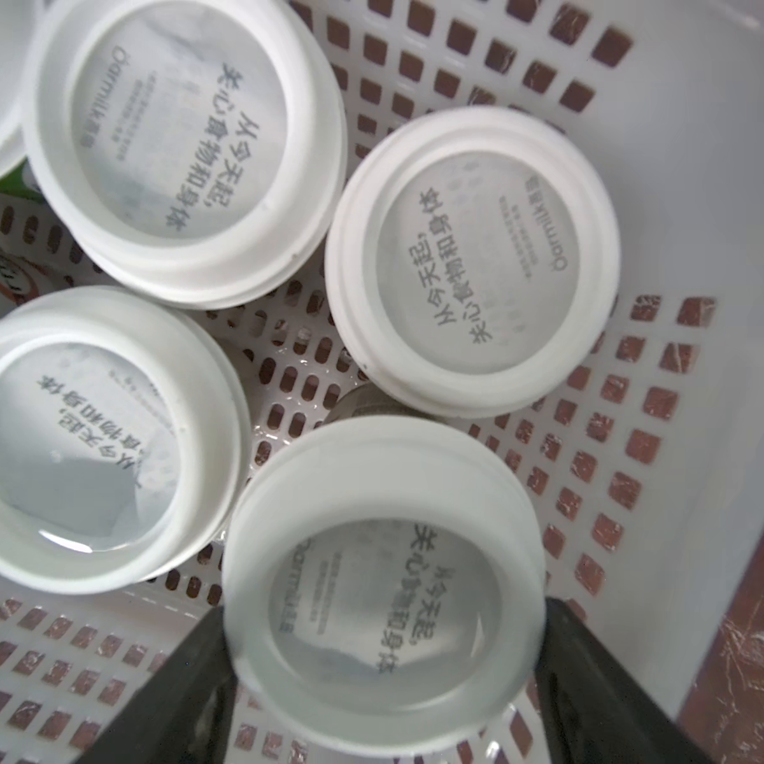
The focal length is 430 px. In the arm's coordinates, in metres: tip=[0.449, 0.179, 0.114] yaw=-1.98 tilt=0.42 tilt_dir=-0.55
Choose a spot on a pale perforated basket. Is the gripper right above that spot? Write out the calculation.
Pale perforated basket: pixel (714, 198)
Going straight down, the gripper lands at: (391, 620)
Error right in the image ~ 0.072 m
Error up in the image ~ 0.088 m
Image right, in the arm's axes = (cos(yaw), sin(yaw)) = (cos(-1.98), sin(-1.98)) = (-0.398, -0.917)
Image up, in the arm's axes = (-sin(yaw), cos(yaw)) = (0.917, -0.398)
Move = error right * image right + error up * image up = 0.072 * (-0.398, -0.917) + 0.088 * (0.917, -0.398) = (0.052, -0.101) m
Target = tip + move = (0.449, 0.179) + (0.052, -0.101) = (0.501, 0.078) m
Length of the move = sqrt(0.052**2 + (-0.101)**2) = 0.114 m
Lined up (within 0.02 m)? 0.114 >= 0.02, so no
